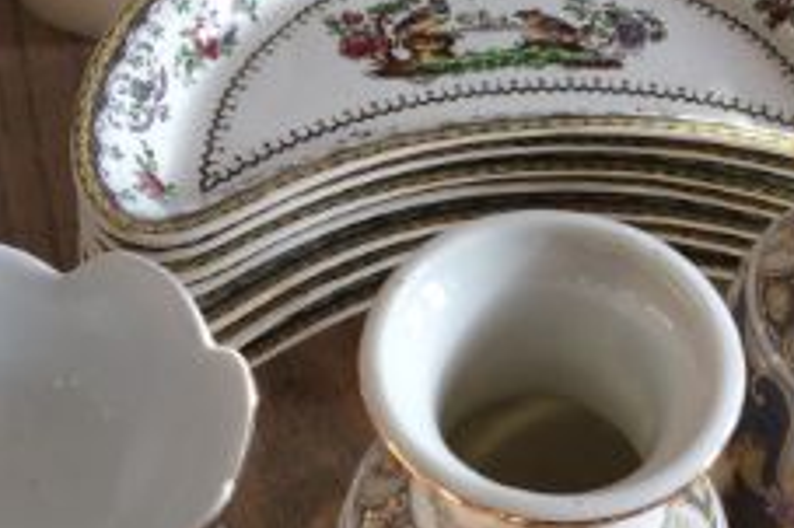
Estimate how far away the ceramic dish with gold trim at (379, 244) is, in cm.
53.4
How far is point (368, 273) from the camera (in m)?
0.543
